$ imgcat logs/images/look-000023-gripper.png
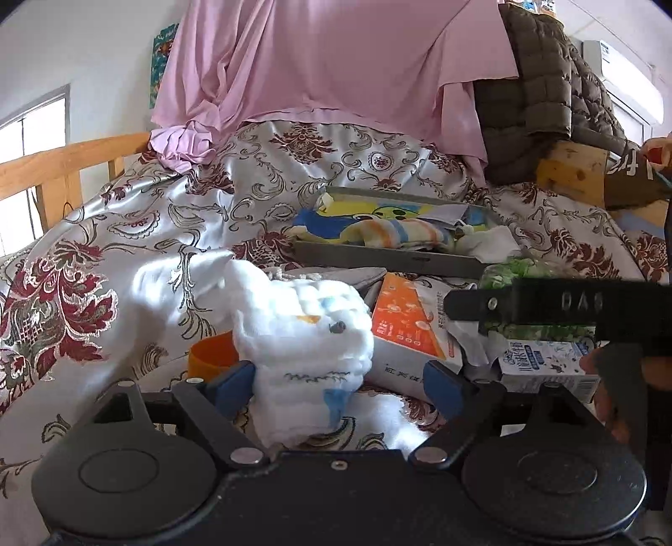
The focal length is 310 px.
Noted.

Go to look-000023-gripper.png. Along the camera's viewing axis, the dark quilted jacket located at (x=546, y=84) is 58.2 cm out.
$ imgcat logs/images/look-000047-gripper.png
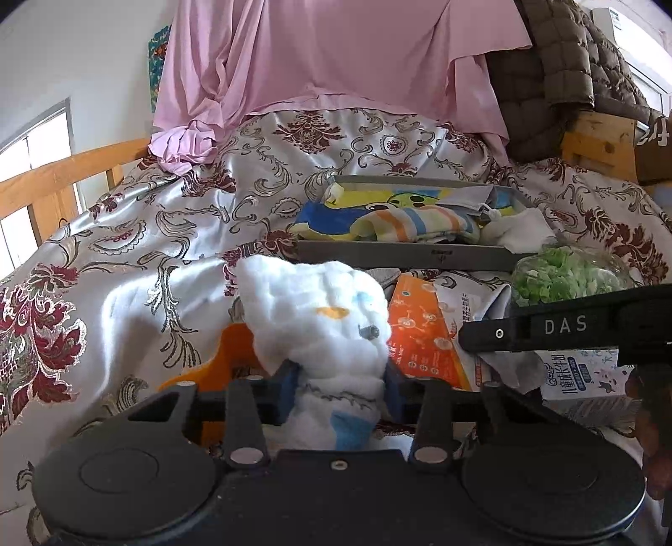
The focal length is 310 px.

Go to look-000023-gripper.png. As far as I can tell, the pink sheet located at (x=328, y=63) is 90.4 cm from the camera.
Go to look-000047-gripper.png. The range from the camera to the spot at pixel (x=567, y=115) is 57.0 cm.
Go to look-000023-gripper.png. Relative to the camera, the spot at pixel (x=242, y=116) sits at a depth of 91.4 cm.
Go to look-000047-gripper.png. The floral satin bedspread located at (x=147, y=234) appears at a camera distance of 31.1 cm.
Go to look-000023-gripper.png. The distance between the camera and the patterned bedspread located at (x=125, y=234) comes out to 29.3 cm.
